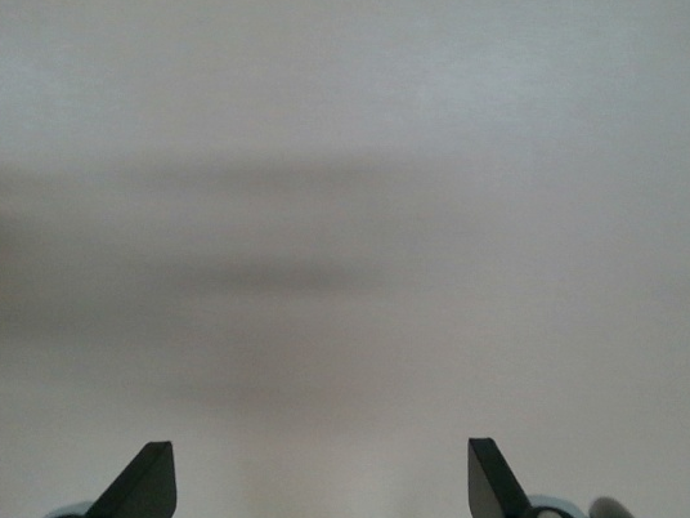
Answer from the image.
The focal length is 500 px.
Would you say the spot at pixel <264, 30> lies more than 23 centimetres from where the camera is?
yes
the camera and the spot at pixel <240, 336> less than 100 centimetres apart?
yes
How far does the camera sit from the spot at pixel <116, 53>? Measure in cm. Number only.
49.2
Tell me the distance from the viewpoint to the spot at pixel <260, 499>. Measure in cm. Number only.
61.9
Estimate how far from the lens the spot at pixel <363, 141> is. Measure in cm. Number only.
48.9
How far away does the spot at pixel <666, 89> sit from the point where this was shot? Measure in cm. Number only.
44.7
